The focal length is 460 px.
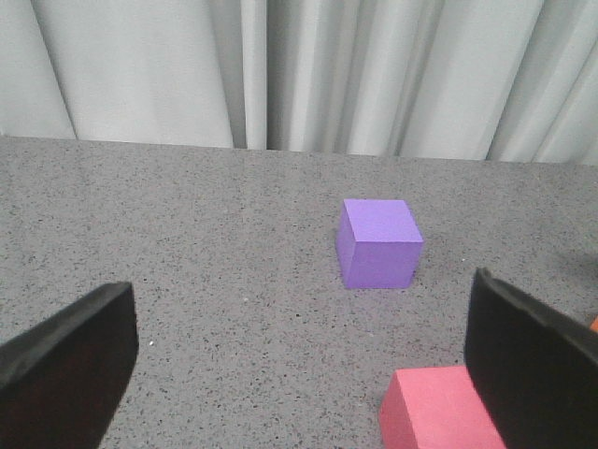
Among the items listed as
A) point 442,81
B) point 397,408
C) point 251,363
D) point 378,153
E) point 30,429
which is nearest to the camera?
point 30,429

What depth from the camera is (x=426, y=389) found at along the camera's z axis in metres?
0.287

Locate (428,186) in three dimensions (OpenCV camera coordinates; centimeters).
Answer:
(16.1, -2.1, 57.5)

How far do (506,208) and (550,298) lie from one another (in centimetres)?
14.1

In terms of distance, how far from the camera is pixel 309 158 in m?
0.600

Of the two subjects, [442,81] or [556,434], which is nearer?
[556,434]

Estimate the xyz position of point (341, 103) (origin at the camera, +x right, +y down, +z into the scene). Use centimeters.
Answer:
(5.7, -13.7, 62.7)

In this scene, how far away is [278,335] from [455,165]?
37.0 centimetres

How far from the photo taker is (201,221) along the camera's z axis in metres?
0.482

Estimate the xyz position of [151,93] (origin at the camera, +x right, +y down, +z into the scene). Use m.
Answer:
(-0.179, -0.133, 0.556)

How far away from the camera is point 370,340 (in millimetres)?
382

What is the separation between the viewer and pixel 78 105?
1.851 ft

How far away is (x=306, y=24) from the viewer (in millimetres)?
534

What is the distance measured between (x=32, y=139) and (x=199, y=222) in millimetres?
261

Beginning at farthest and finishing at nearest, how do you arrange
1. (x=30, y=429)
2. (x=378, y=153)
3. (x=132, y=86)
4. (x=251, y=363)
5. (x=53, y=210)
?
(x=378, y=153) → (x=132, y=86) → (x=53, y=210) → (x=251, y=363) → (x=30, y=429)

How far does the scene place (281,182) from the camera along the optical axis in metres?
0.550

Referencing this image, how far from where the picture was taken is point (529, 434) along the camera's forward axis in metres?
0.079

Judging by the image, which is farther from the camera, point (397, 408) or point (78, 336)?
point (397, 408)

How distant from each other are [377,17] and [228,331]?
390mm

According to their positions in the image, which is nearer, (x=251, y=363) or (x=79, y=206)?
(x=251, y=363)

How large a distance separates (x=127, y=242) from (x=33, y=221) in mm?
100

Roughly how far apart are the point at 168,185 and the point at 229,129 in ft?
0.397

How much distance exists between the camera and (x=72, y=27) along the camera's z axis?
1.686 ft
